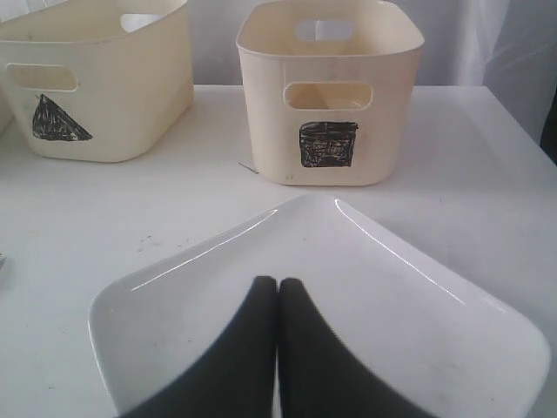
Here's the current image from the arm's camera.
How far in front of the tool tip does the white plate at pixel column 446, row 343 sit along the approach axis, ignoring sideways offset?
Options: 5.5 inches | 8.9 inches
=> 5.5 inches
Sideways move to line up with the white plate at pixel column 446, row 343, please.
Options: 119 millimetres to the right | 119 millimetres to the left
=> 119 millimetres to the right
